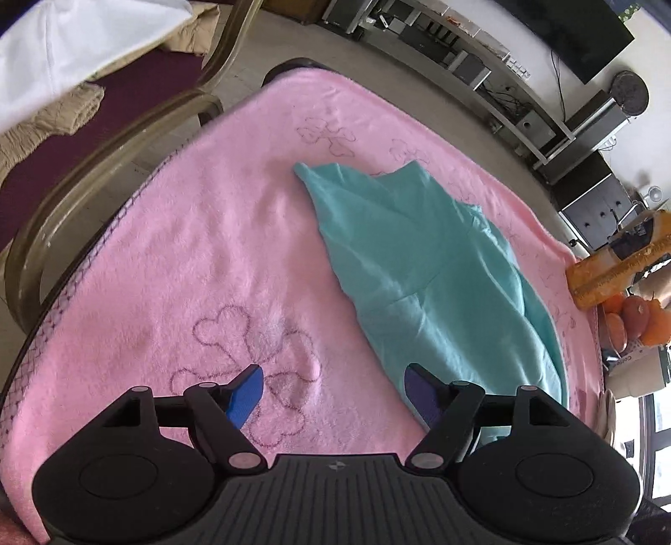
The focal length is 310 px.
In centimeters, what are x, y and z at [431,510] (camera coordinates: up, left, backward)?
(-3.9, -1.7, -4.4)

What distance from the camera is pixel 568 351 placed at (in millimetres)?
372

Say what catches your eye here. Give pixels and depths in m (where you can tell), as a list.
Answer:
- chair (105, 168): 0.169 m
- teal garment (420, 268): 0.241 m
- orange package (621, 268)
- pink towel (189, 252): 0.189 m

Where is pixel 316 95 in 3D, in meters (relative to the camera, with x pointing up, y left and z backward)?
(0.254, 0.029, -0.341)

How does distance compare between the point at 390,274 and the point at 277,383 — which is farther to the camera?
the point at 390,274

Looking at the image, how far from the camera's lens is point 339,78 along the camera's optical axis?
0.382 metres

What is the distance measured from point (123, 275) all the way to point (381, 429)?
0.197 m

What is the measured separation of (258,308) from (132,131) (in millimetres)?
184

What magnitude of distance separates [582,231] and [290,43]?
2.421 meters

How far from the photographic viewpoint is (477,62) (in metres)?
1.454

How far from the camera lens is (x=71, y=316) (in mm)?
135

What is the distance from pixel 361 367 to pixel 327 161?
20.1cm

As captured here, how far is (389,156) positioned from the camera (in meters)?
0.343

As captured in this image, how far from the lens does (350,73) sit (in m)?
1.309

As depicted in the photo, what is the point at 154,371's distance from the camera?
0.150 m

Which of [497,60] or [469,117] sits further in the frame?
[469,117]

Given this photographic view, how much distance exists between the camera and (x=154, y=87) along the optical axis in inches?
7.66

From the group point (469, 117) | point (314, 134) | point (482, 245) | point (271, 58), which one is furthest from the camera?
point (469, 117)
